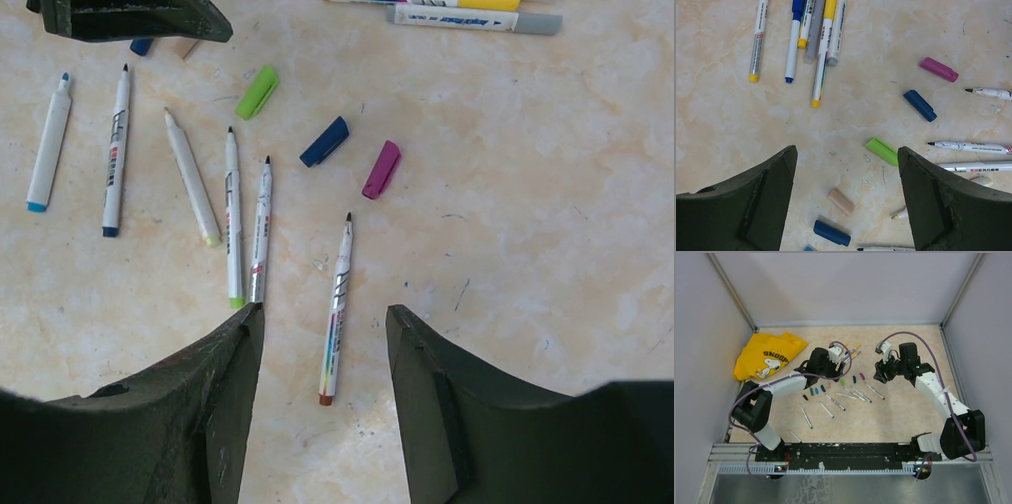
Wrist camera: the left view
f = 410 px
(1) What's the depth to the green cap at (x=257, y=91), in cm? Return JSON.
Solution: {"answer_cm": 30.1}
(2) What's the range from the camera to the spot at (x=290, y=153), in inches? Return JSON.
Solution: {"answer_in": 12.0}
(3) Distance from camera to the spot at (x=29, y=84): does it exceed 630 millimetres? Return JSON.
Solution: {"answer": false}
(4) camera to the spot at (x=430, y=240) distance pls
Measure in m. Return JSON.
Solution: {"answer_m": 0.292}
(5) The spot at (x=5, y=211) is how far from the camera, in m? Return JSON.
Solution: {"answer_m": 0.323}
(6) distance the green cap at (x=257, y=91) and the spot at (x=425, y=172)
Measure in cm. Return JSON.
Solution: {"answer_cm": 13.6}
